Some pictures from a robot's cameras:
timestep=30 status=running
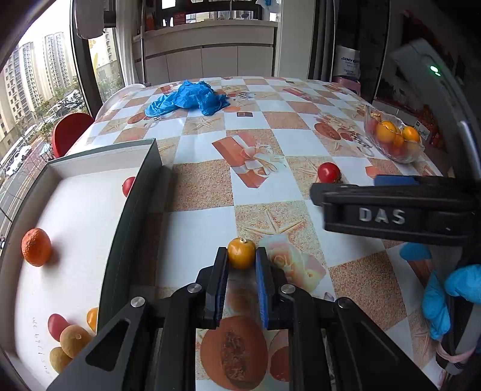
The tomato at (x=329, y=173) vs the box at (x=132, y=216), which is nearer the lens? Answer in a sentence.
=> In this photo, of the tomato at (x=329, y=173) and the box at (x=132, y=216), the one closer to the camera is the box.
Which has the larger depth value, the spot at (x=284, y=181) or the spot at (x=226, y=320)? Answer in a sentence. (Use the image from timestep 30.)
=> Depth comparison of the spot at (x=284, y=181) and the spot at (x=226, y=320): the farther is the spot at (x=284, y=181).
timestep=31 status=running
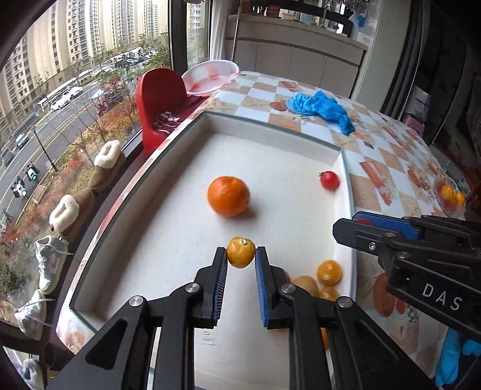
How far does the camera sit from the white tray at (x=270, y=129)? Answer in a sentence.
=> Along the camera's viewing axis, the white tray at (x=270, y=129) is 24.1cm out.
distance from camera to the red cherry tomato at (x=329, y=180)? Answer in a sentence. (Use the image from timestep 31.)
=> Measured from the camera, the red cherry tomato at (x=329, y=180) is 20.7cm away.
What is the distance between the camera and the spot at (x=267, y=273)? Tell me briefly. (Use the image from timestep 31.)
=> The spot at (x=267, y=273) lies at roughly 9.1cm from the camera.
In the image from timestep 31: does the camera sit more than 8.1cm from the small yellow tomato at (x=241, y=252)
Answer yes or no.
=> yes
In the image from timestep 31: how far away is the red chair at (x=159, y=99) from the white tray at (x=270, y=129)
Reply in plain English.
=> Straight-line distance, the white tray at (x=270, y=129) to the red chair at (x=159, y=99): 73.7cm.
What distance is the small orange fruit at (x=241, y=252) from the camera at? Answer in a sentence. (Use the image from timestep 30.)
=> The camera sees the small orange fruit at (x=241, y=252) at a depth of 11.3cm.
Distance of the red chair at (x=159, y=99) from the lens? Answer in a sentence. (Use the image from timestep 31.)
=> The estimated depth of the red chair at (x=159, y=99) from the camera is 70.2cm.
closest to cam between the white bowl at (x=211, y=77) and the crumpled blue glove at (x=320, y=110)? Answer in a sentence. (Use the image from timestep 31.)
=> Of the two, the white bowl at (x=211, y=77) and the crumpled blue glove at (x=320, y=110), the one nearest the camera is the crumpled blue glove.
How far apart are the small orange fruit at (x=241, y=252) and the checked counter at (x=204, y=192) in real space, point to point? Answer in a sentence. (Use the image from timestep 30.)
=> The estimated distance from the checked counter at (x=204, y=192) to the small orange fruit at (x=241, y=252) is 7.6cm.
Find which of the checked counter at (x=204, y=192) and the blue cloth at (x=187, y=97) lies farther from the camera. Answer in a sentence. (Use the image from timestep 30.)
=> As for the checked counter at (x=204, y=192) and the blue cloth at (x=187, y=97), the farther away is the blue cloth.
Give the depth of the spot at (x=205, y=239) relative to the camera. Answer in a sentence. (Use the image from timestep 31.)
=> The range from the camera to the spot at (x=205, y=239) is 16.5cm.
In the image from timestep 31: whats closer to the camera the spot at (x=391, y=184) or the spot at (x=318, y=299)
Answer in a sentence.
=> Measured from the camera, the closer of the spot at (x=391, y=184) and the spot at (x=318, y=299) is the spot at (x=318, y=299).
